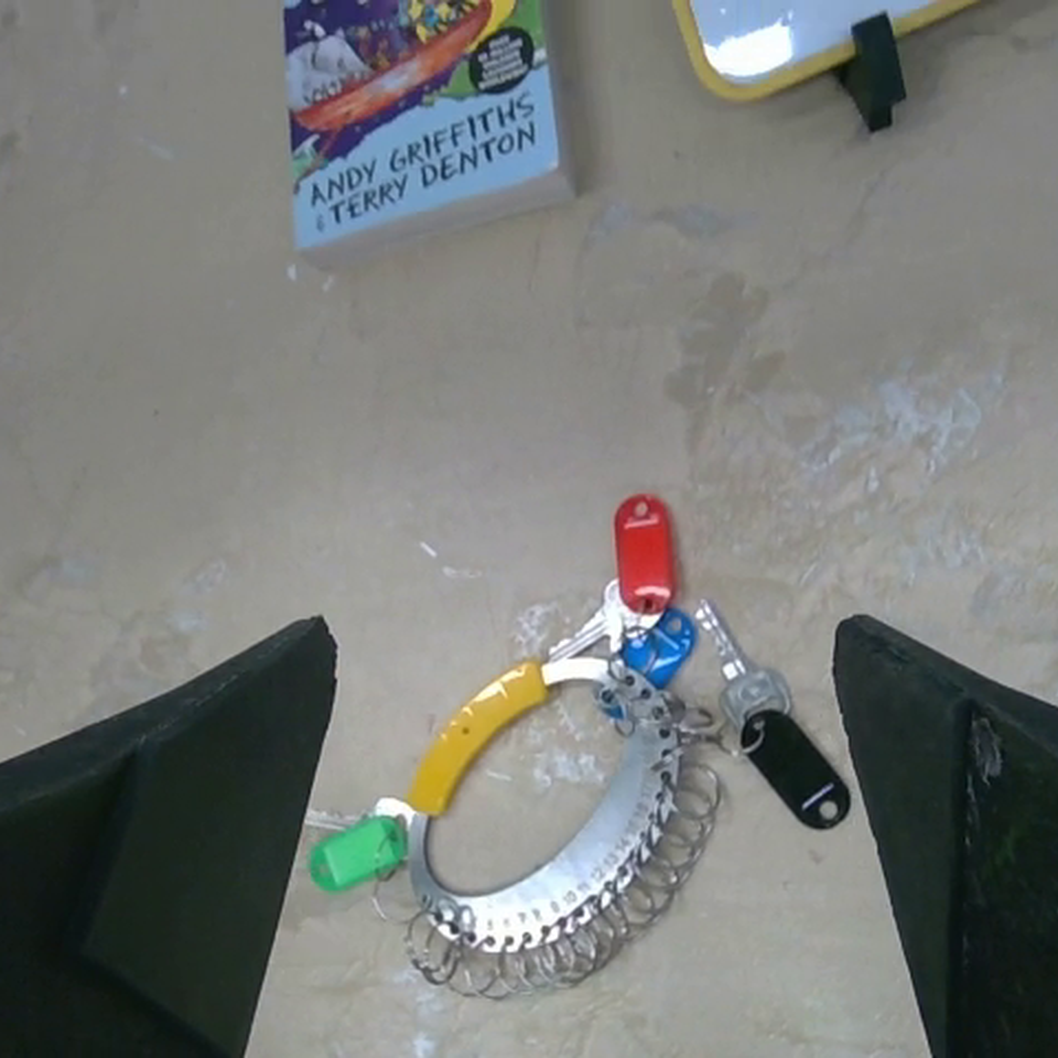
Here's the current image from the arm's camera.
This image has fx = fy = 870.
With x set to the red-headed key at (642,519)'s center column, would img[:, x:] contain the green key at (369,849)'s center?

No.

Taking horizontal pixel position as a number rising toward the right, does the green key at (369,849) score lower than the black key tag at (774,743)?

Yes.

